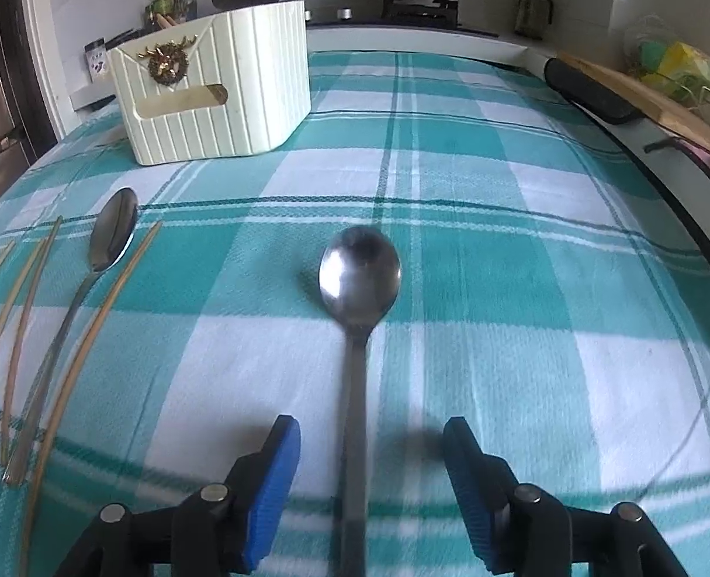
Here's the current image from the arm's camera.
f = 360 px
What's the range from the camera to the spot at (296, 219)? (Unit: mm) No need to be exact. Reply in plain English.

Depth: 209 mm.

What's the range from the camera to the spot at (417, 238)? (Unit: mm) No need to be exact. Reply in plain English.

Depth: 193 mm.

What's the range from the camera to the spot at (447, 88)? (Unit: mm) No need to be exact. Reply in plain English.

Depth: 411 mm.

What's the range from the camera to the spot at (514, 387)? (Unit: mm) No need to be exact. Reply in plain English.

Depth: 130 mm.

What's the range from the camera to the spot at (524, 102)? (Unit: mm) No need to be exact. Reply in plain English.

Depth: 394 mm.

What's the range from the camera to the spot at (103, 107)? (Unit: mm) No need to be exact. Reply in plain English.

Depth: 558 mm.

